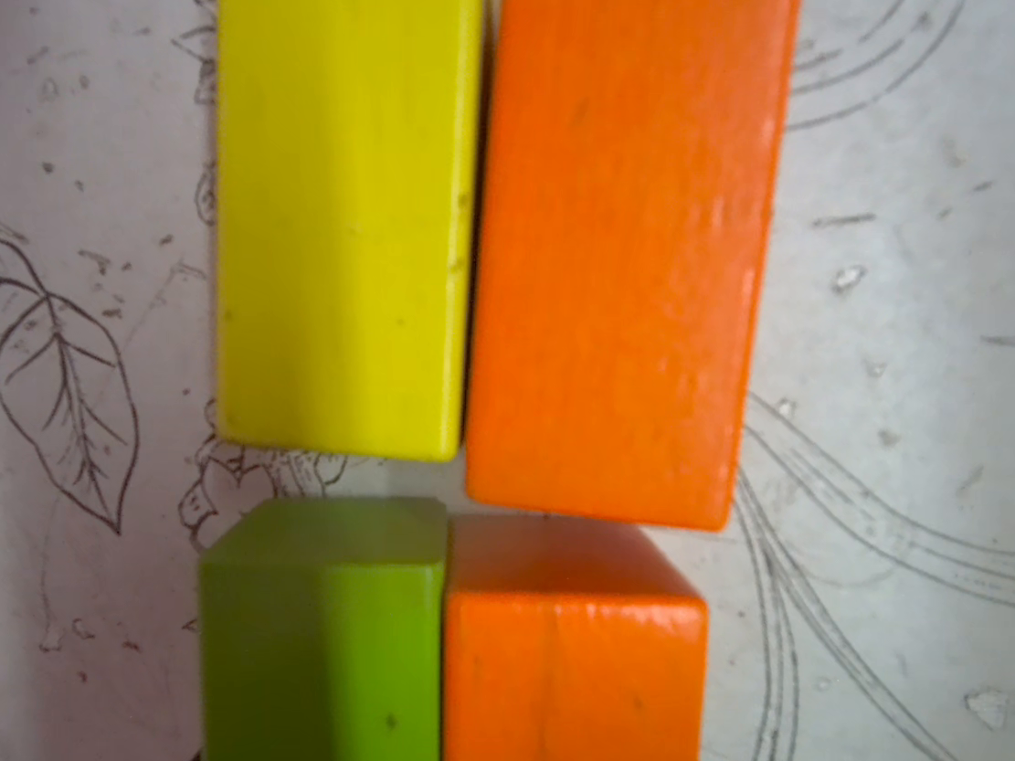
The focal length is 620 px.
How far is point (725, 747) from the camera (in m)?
0.100
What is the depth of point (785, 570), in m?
0.095
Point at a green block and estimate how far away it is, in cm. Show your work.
Location: (325, 573)
Endpoints: (205, 742), (438, 742)
Size in pixels = 438 - 205 = 233 px
Physical size: about 2.8 cm
Depth = focal length * physical size / size in pixels = 620 * 2.8 / 233 = 7.5 cm
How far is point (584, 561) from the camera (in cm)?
7.9
